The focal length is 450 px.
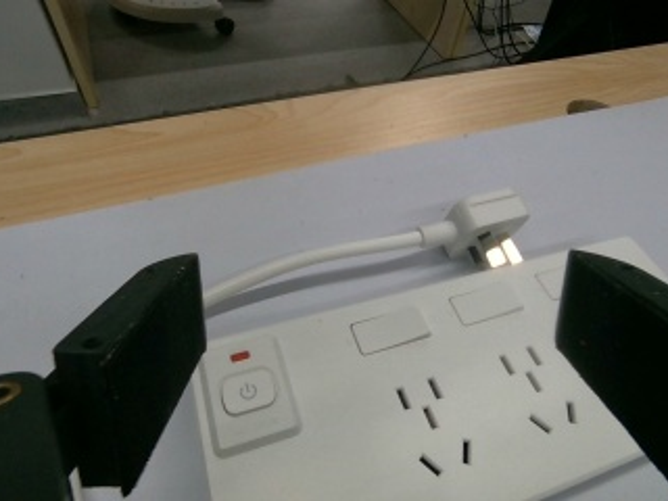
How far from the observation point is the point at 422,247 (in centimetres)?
21.8

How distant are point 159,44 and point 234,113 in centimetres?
143.9

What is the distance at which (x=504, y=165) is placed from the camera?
0.28 meters

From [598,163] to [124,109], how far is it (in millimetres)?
1328

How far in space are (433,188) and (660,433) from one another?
7.99 inches

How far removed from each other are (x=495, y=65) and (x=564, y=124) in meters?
1.44

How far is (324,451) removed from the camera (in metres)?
0.15

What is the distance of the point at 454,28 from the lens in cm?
152.0

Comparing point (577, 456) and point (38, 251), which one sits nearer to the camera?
point (577, 456)

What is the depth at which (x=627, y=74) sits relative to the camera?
1.353 feet

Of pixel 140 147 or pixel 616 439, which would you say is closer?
pixel 616 439

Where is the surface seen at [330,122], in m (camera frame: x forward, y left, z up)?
(0.334, 0.002, 0.095)

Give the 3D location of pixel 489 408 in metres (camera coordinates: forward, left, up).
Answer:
(0.163, -0.056, -0.057)

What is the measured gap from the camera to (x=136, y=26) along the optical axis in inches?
62.64

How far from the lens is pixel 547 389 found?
16.9 centimetres

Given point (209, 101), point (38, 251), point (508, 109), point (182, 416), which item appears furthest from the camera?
point (209, 101)

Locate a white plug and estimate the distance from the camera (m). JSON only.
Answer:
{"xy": [487, 224], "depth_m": 0.209}

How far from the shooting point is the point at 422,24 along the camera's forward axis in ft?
5.49
